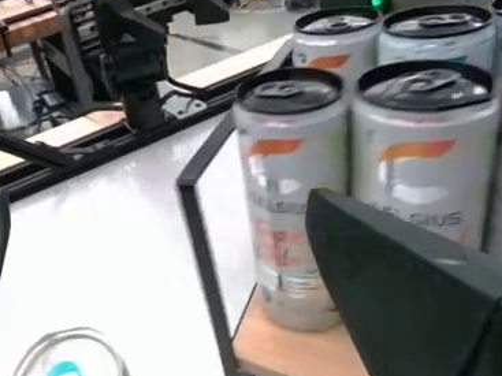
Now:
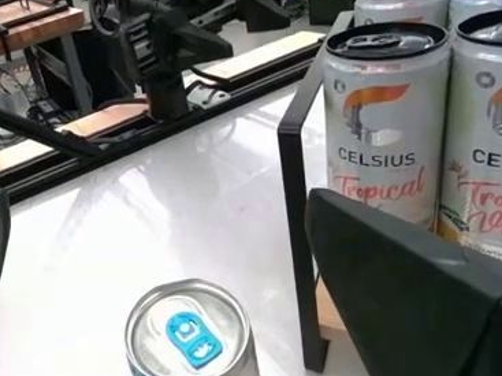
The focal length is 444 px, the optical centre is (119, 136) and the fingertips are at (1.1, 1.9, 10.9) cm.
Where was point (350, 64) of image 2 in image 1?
[251, 116]
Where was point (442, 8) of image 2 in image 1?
[370, 46]
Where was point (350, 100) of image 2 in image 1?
[253, 150]
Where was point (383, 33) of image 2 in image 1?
[293, 80]
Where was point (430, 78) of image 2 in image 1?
[325, 133]
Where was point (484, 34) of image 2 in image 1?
[381, 89]
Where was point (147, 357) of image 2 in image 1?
out of view
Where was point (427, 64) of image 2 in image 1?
[320, 120]
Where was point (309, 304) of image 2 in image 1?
[227, 340]
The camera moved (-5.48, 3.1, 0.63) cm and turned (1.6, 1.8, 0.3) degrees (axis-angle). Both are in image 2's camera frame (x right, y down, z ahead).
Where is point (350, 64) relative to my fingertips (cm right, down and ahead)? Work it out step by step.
Match in image 1: (251, 116)
Lens distortion: small
With the camera's turn undone = (251, 116) rotated by (-1.6, -1.8, -0.3) degrees = (236, 128)
Disparity in x = 236 - 350 = -114 px
Pixels from centre = 236 - 119 = 117 px
Depth = (focal length * move right - pixels from centre * move ahead) / disparity = (444 * (-5.48) - 117 * 0.63) / (-114) = (-2433.12 - 73.71) / (-114) = -2506.83 / (-114) = 22.0 cm
Right of the camera = (x - centre x) * depth / focal length = (350 - 119) * 22.0 / 444 = 11.4 cm
Down from the camera = (y - centre y) * depth / focal length = (64 - 136) * 22.0 / 444 = -3.6 cm
From the fingertips = (right, down, depth) - fingertips = (11.4, -3.6, 22.0) - (1.1, 1.9, 10.9) = (10.3, -5.5, 11.1) cm
Between the fingers? no
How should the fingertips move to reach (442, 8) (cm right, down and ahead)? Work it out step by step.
Match in image 1: (370, 46)
Lens distortion: small
With the camera's turn undone = (370, 46) rotated by (-1.6, -1.8, -0.3) degrees = (350, 59)
Disparity in x = 350 - 442 = -92 px
Pixels from centre = 350 - 119 = 231 px
Depth = (focal length * move right - pixels from centre * move ahead) / disparity = (444 * (-5.48) - 231 * 0.63) / (-92) = (-2433.12 - 145.53) / (-92) = -2578.65 / (-92) = 28.0 cm
Right of the camera ~ 20.7 cm
Down from the camera ~ -8.2 cm
From the fingertips = (right, down, depth) - fingertips = (20.7, -8.2, 28.0) - (1.1, 1.9, 10.9) = (19.6, -10.1, 17.1) cm
Between the fingers? no
